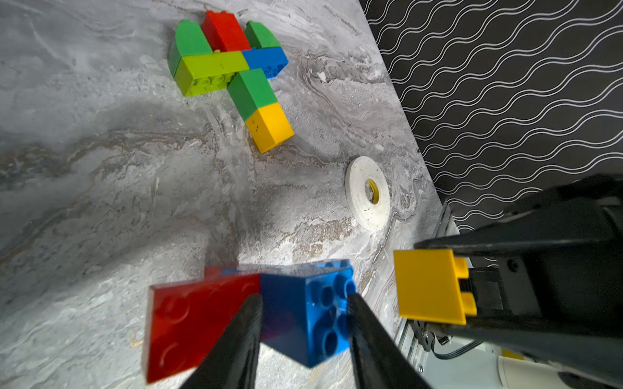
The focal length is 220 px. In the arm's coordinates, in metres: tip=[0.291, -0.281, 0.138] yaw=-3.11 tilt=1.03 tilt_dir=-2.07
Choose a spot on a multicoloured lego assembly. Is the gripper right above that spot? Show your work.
Multicoloured lego assembly: at (219, 57)
Going straight down, the gripper lands at: (306, 307)
Error right in the picture ≈ -0.034 m
Error up in the picture ≈ 0.193 m
Picture right, in the arm's axes = (cos(yaw), sin(yaw)) = (cos(-3.11), sin(-3.11)) = (-1.000, -0.032)
Picture up, in the arm's axes = (-sin(yaw), cos(yaw)) = (0.032, -1.000)
Move = error right · picture right + error up · picture up = -0.034 · (-1.000, -0.032) + 0.193 · (0.032, -1.000) = (0.040, -0.192) m
New position = tip + move = (0.291, -0.281) + (0.040, -0.192) = (0.331, -0.473) m
Distance to move = √(0.040² + (-0.192)²) = 0.196 m
Lined up (within 0.02 m)? 0.196 ≥ 0.02, so no
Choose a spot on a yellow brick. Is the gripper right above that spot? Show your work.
Yellow brick: at (269, 127)
Going straight down, the gripper lands at: (306, 307)
Error right in the picture ≈ 0.027 m (measured in the arm's xy plane; from this camera angle, the point appears left of the landing spot)
Error up in the picture ≈ 0.148 m
Picture right, in the arm's axes = (cos(yaw), sin(yaw)) = (cos(-3.11), sin(-3.11)) = (-1.000, -0.032)
Picture up, in the arm's axes = (-sin(yaw), cos(yaw)) = (0.032, -1.000)
Move = error right · picture right + error up · picture up = 0.027 · (-1.000, -0.032) + 0.148 · (0.032, -1.000) = (-0.022, -0.149) m
New position = tip + move = (0.291, -0.281) + (-0.022, -0.149) = (0.269, -0.430) m
Distance to move = √((-0.022)² + (-0.149)²) = 0.151 m
Lined up (within 0.02 m)? 0.151 ≥ 0.02, so no
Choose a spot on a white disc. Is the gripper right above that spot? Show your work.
White disc: at (364, 173)
Going straight down, the gripper lands at: (306, 307)
Error right in the picture ≈ 0.226 m
Error up in the picture ≈ 0.162 m
Picture right, in the arm's axes = (cos(yaw), sin(yaw)) = (cos(-3.11), sin(-3.11)) = (-1.000, -0.032)
Picture up, in the arm's axes = (-sin(yaw), cos(yaw)) = (0.032, -1.000)
Move = error right · picture right + error up · picture up = 0.226 · (-1.000, -0.032) + 0.162 · (0.032, -1.000) = (-0.221, -0.169) m
New position = tip + move = (0.291, -0.281) + (-0.221, -0.169) = (0.070, -0.450) m
Distance to move = √((-0.221)² + (-0.169)²) = 0.278 m
Lined up (within 0.02 m)? 0.278 ≥ 0.02, so no
